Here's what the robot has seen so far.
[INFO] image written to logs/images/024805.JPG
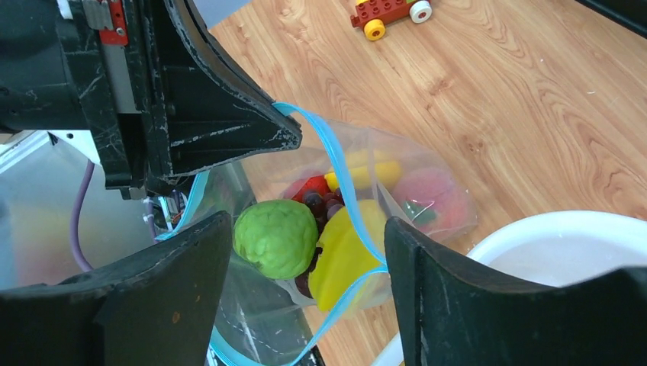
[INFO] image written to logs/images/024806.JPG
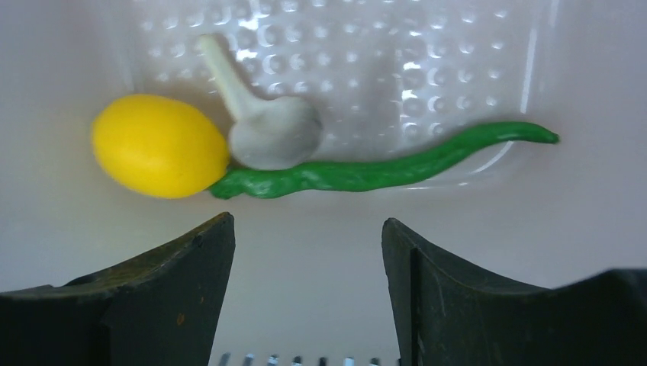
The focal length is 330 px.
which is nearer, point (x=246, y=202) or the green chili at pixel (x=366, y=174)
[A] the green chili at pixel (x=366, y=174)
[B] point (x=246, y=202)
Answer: [A] the green chili at pixel (x=366, y=174)
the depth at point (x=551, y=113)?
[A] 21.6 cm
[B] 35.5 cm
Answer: [A] 21.6 cm
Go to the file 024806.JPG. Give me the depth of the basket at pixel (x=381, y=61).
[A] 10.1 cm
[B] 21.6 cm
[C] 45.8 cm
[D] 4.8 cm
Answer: [B] 21.6 cm
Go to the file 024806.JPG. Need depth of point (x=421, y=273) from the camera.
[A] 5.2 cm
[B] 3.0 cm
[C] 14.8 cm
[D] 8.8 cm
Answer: [D] 8.8 cm
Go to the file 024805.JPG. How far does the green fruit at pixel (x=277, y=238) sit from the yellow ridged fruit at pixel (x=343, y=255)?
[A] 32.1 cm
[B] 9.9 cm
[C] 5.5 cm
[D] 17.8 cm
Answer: [C] 5.5 cm
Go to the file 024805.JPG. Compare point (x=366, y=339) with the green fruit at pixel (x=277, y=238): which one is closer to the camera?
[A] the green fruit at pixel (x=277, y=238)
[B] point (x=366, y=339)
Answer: [A] the green fruit at pixel (x=277, y=238)
